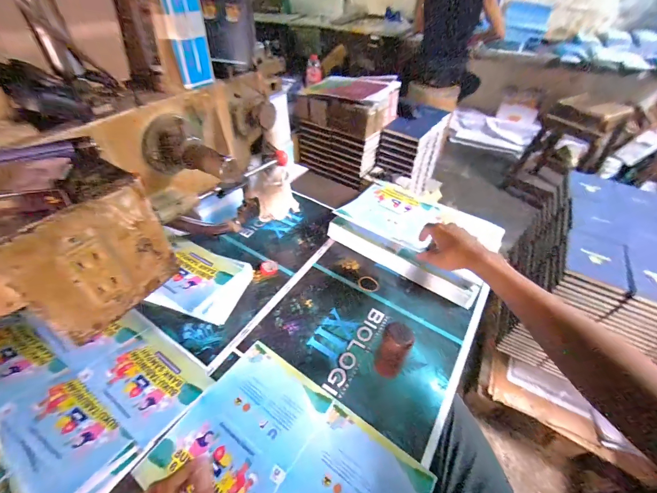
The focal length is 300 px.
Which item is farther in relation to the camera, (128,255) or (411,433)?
(411,433)

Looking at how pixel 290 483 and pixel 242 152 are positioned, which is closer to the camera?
pixel 290 483

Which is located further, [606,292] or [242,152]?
[606,292]

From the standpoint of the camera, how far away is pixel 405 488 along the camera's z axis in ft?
1.198

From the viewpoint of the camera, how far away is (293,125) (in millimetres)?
1766

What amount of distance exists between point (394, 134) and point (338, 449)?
151.2 centimetres

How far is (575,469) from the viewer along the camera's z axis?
100.8 cm

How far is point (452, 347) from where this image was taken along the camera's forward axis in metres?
0.506

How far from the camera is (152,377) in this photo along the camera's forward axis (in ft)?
1.429

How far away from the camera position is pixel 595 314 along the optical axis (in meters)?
0.911

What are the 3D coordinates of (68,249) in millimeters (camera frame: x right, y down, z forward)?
(-212, 3, 247)

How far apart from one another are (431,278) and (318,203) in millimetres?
335

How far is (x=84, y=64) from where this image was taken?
31.8 centimetres

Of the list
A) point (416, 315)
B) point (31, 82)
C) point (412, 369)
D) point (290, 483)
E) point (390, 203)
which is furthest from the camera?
point (390, 203)

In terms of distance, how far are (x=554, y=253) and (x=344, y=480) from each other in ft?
3.438

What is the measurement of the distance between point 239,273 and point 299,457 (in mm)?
281

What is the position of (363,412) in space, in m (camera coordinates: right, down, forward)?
(0.050, 0.234, 0.427)

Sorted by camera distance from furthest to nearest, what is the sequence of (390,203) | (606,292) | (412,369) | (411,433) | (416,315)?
(606,292) > (390,203) > (416,315) > (412,369) > (411,433)

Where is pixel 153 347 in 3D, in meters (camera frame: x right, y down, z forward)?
(-0.272, 0.157, 0.471)

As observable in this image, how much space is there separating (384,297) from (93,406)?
1.513ft

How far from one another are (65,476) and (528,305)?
0.581 metres

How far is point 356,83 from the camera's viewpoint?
1.674 m

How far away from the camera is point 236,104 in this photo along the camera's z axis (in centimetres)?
45.5
